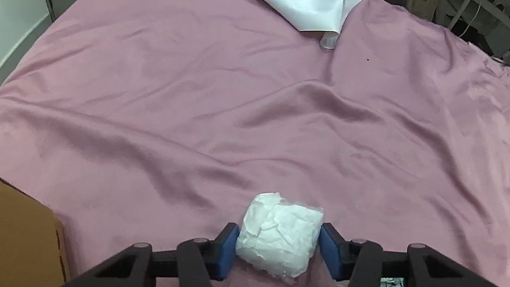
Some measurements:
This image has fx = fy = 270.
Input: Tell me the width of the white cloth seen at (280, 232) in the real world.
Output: That'd be about 0.039 metres.
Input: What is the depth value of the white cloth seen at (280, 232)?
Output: It's about 0.132 metres away.
